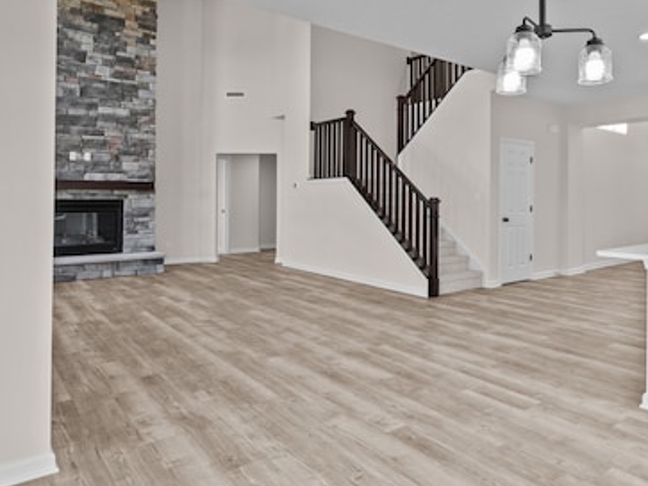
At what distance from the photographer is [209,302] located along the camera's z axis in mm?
6148

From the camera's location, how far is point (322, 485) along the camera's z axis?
234 cm

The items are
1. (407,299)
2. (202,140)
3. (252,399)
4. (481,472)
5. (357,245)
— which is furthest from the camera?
(202,140)

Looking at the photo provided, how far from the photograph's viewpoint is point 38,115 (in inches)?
100.0

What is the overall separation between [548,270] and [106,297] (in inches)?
235

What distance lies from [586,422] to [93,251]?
7.65m

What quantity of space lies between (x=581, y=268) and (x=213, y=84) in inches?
278

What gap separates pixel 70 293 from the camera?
6982 mm

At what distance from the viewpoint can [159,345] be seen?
14.9ft

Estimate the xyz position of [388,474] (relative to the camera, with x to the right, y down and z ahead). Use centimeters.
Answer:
(30, 102, 238)

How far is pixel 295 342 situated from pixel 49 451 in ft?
6.97

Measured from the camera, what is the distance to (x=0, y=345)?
2.54 meters

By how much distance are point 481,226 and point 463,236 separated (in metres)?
0.45

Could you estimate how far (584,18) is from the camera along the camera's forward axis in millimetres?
3956

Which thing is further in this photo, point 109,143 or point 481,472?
point 109,143

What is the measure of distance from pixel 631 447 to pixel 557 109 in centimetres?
616

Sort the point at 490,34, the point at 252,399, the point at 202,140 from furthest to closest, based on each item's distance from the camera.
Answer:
the point at 202,140
the point at 490,34
the point at 252,399

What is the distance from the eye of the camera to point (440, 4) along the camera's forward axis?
13.1 feet

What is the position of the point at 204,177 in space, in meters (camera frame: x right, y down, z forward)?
(-2.02, -1.17, 9.51)

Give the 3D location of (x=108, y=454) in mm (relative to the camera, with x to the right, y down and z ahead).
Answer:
(-986, 985, 2744)

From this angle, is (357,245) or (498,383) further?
(357,245)

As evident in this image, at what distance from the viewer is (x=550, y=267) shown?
7.54 m
